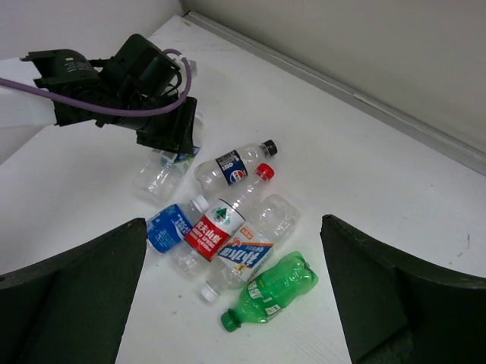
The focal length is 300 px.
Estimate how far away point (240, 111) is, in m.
0.639
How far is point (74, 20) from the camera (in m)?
0.653
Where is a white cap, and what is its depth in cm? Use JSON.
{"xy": [209, 295], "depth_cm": 45.7}
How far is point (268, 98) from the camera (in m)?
0.643
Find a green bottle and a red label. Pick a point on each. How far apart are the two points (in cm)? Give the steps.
Green bottle: at (272, 291), depth ~ 43.3 cm
Red label: at (206, 238), depth ~ 47.4 cm
Offset in the image plane ~ 12.1 cm
Depth offset = 47.4 - 43.3 = 4.1 cm
Distance = sqrt(offset in the image plane**2 + depth offset**2) = sqrt(12.1**2 + 4.1**2) = 12.8 cm
